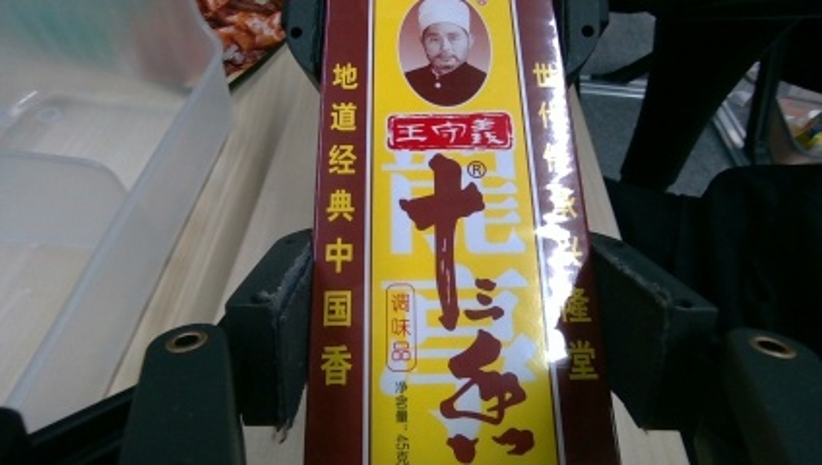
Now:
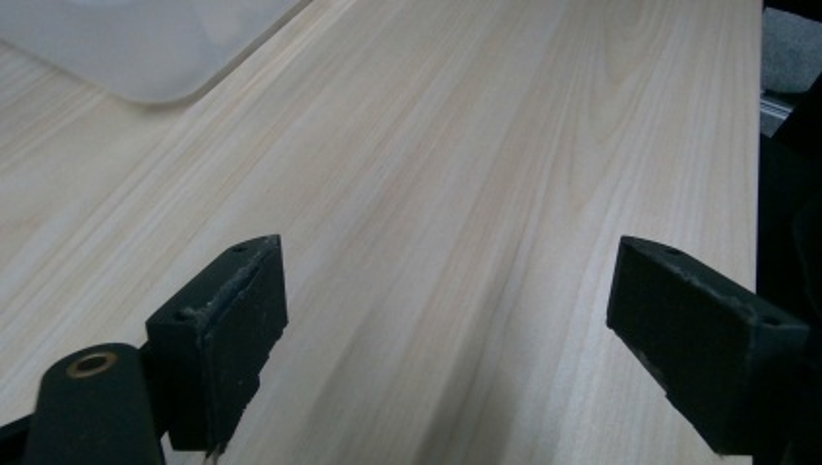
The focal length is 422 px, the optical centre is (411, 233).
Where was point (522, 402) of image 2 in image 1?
out of view
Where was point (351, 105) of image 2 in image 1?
hidden
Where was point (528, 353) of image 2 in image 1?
out of view
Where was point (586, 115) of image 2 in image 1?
hidden
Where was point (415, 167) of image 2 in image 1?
hidden
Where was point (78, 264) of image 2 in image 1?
out of view
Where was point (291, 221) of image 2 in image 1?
out of view
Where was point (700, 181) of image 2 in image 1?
hidden
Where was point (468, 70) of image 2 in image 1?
hidden
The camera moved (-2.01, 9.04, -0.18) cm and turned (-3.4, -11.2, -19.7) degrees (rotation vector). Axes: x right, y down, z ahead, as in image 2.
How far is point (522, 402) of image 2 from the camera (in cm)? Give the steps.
In image 1: out of view, so can't triangulate
Depth by eye ≈ 12.9 cm
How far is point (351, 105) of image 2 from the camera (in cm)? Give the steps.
In image 1: hidden, so can't triangulate
Depth by eye ≈ 18.3 cm
